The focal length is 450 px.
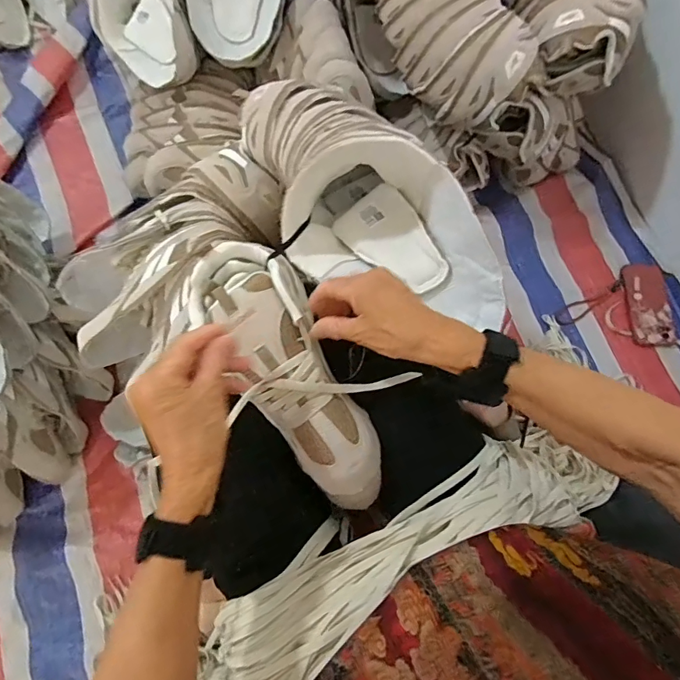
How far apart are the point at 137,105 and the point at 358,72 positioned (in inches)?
16.96

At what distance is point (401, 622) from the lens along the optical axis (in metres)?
0.300

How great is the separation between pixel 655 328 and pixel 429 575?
2.355ft

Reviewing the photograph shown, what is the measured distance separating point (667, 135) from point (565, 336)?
0.380 metres

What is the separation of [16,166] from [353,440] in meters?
0.907

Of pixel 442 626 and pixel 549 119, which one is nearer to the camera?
pixel 442 626

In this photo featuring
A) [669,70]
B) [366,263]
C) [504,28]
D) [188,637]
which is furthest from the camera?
[669,70]

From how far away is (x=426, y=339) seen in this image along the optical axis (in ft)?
1.159

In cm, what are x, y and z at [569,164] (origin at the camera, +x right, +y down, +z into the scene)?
(43.6, -33.1, 87.7)

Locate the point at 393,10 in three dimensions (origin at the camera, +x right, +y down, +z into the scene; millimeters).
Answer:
(84, -505, 726)

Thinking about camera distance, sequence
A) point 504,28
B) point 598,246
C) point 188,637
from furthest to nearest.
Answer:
point 598,246 → point 504,28 → point 188,637

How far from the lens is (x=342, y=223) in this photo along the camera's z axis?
516 millimetres

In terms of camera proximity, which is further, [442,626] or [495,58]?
[495,58]

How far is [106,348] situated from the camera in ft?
1.855

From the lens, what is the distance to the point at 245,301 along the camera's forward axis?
0.399 meters

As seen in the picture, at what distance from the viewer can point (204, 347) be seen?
1.090 feet

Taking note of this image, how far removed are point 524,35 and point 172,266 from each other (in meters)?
0.582

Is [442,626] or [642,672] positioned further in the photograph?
[442,626]

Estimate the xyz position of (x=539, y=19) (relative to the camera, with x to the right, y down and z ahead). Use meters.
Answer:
(0.292, -0.465, 0.684)

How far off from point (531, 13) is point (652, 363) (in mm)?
605

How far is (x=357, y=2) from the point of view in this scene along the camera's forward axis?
817 millimetres

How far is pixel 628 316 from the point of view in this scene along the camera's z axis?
83.1 cm

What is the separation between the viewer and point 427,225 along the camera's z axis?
496mm
